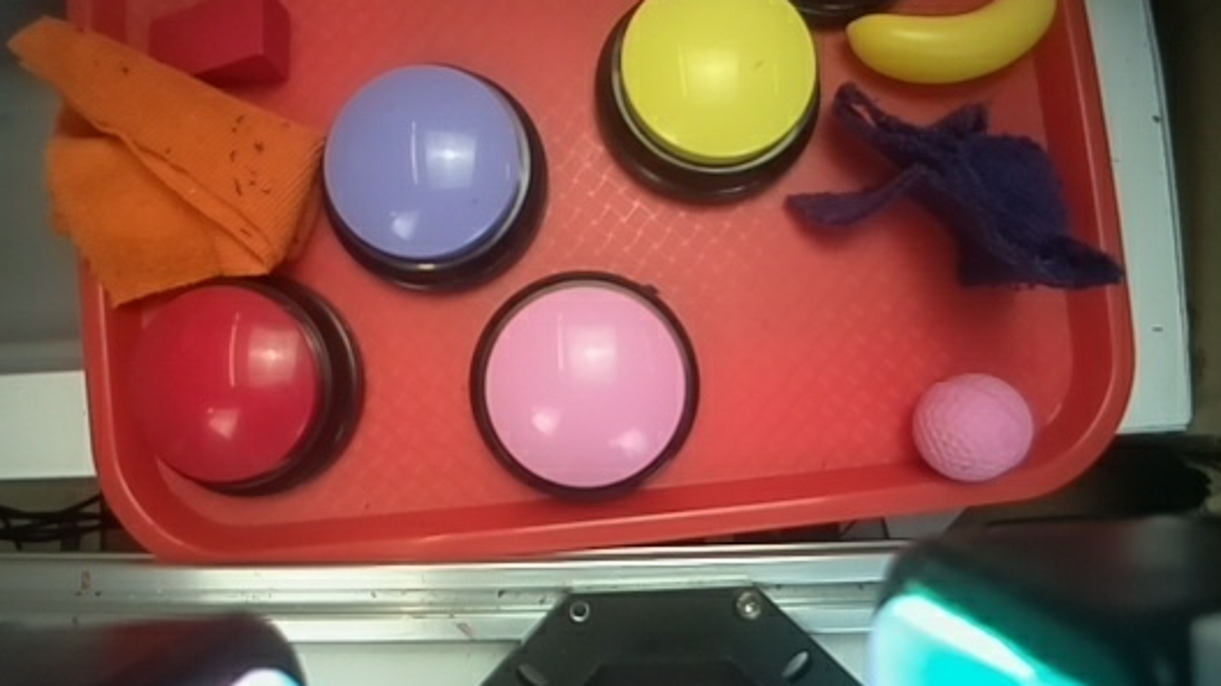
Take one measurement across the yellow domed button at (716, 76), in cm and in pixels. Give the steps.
Physical size ≈ 7.5 cm
Endpoints: (612, 76), (816, 76)
Apparent size = 816 - 612 = 204 px
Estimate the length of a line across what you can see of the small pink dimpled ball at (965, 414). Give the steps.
Physical size ≈ 4.1 cm
Endpoints: (947, 378), (996, 475)
Apparent size = √((996 - 947)² + (475 - 378)²) = 109 px
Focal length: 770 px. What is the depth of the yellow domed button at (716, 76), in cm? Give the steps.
Depth = focal length × physical size / apparent size = 770 × 7.5 / 204 = 28.3 cm
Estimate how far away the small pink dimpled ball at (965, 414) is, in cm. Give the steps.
Depth = focal length × physical size / apparent size = 770 × 4.1 / 109 = 29.0 cm
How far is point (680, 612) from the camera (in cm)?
28.5
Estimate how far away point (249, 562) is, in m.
0.295
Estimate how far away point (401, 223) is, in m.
0.276
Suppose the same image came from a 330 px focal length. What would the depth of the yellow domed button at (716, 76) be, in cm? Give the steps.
Depth = focal length × physical size / apparent size = 330 × 7.5 / 204 = 12.1 cm
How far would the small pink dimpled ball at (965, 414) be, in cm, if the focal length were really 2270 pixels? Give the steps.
Depth = focal length × physical size / apparent size = 2270 × 4.1 / 109 = 85.4 cm
